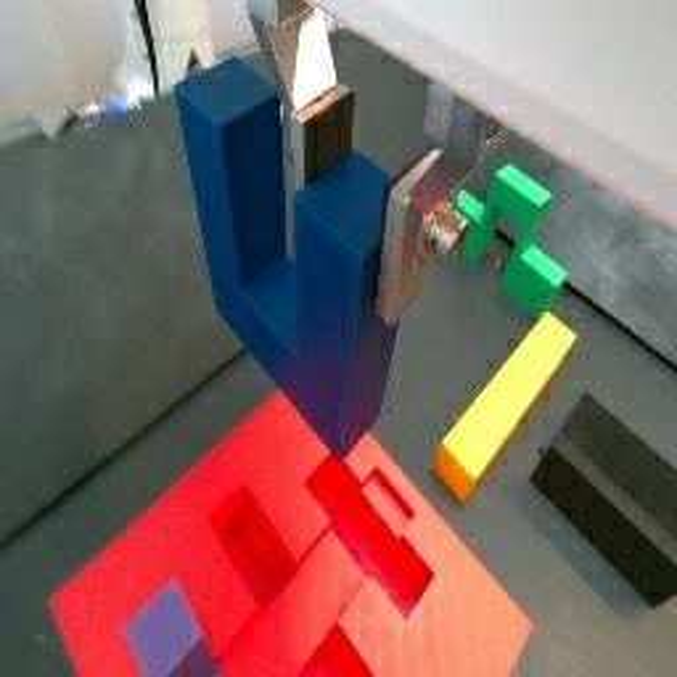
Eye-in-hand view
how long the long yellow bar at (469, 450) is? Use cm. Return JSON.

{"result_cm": 20.2}

